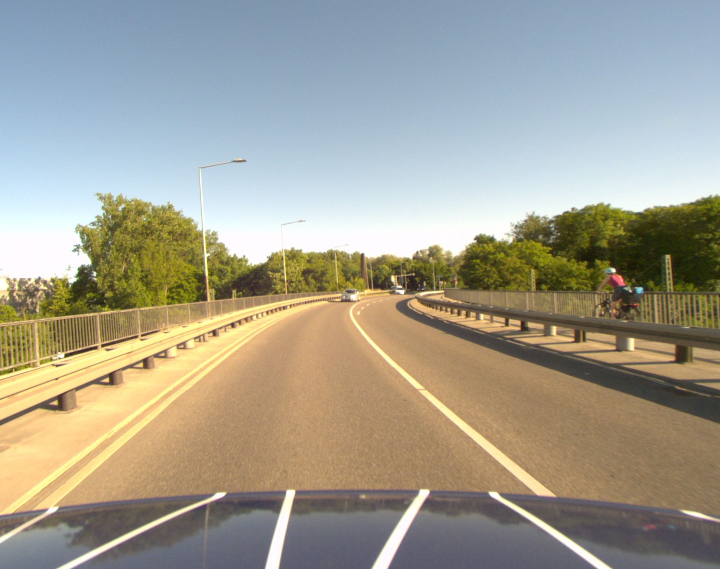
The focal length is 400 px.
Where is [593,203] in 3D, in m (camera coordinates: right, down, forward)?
(44.42, -15.77, 88.24)

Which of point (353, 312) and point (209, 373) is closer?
point (209, 373)

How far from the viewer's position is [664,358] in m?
8.97

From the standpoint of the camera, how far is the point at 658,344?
7890 millimetres

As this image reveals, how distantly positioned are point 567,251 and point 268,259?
5985 cm

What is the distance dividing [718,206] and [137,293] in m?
97.4

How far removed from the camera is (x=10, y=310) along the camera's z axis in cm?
4582

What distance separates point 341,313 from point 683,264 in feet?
255

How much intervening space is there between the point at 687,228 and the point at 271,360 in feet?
320

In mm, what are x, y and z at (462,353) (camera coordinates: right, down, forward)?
(2385, 1724, 10369)

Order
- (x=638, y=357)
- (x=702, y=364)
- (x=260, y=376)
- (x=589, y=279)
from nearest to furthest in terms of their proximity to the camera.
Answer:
(x=260, y=376), (x=702, y=364), (x=638, y=357), (x=589, y=279)

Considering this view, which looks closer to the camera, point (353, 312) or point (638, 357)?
point (638, 357)

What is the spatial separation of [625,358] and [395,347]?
4.96 meters

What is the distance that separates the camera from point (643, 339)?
823cm

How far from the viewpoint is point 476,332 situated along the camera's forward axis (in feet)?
48.0

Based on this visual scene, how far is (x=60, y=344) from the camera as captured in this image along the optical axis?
316 inches

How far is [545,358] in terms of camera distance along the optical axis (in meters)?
9.73

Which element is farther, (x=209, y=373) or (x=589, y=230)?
(x=589, y=230)

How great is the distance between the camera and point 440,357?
386 inches

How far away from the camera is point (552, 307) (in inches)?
673

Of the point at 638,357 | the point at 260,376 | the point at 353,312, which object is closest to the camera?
the point at 260,376

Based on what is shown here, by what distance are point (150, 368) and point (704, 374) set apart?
950 centimetres

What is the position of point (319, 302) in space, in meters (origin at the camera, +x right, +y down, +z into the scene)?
(-4.55, 1.88, 40.42)
